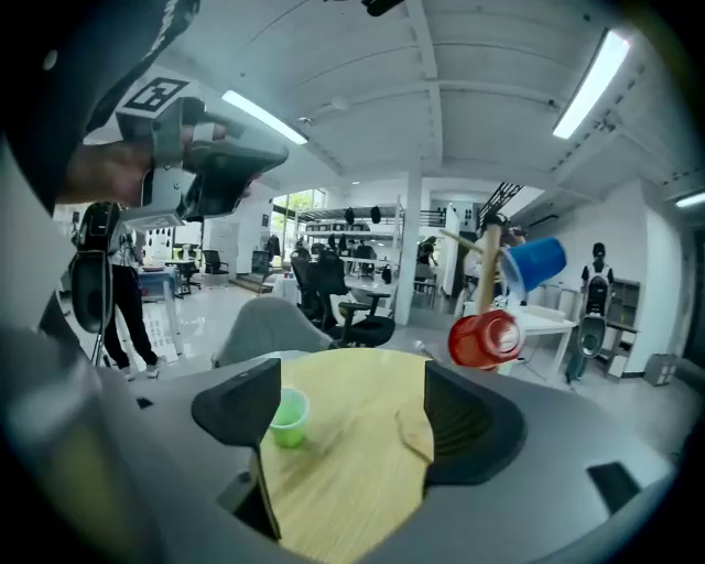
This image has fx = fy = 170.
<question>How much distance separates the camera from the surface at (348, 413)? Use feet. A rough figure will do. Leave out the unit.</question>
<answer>1</answer>
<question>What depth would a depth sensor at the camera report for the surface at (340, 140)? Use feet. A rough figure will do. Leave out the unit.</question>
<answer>7</answer>
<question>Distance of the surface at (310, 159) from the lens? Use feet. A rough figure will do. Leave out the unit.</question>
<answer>9</answer>
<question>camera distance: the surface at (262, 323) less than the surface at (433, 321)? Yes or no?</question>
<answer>yes</answer>
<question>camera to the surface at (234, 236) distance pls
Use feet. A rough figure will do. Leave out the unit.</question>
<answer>15</answer>
